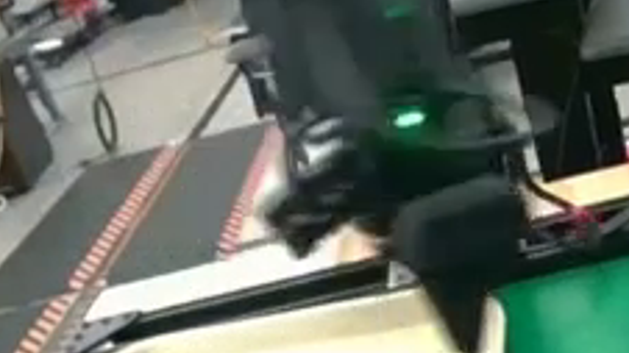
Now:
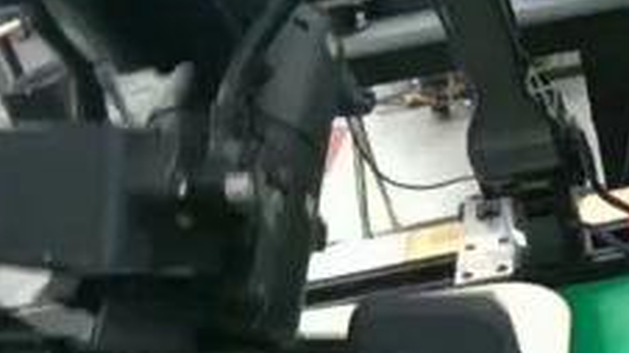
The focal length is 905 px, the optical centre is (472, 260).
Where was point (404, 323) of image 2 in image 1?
moved
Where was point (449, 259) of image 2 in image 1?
[382, 262]
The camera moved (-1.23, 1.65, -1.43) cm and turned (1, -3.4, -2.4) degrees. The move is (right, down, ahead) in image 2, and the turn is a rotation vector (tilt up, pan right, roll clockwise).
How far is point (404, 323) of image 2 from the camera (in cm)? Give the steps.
In image 1: it moved, so can't triangulate
Depth ≈ 25.0 cm
